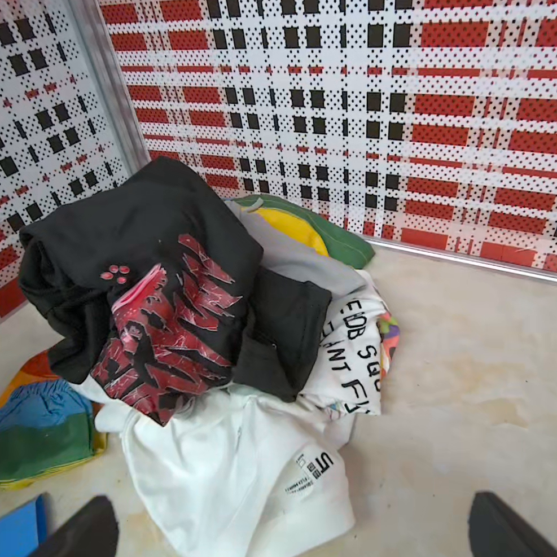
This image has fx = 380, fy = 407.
To centre the black garment at pixel x=159, y=278, which direction would be counterproductive to pan, left or right? right
If I flick the black garment at pixel x=159, y=278 sideways toward whichever left-or-right border of the image is farthest, does it go right or left? right
